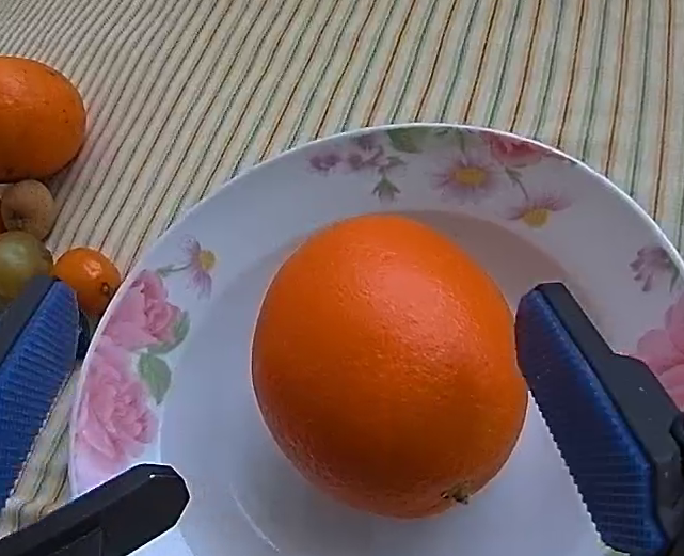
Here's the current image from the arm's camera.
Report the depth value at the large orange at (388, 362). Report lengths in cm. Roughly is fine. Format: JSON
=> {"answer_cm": 13}
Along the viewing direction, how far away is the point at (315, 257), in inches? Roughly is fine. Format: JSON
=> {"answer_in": 6}
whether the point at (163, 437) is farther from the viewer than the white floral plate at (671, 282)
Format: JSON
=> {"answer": true}
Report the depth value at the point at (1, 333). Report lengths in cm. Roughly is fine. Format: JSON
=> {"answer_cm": 9}
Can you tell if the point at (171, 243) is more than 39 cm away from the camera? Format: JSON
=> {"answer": false}
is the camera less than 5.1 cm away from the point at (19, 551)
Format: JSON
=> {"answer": false}
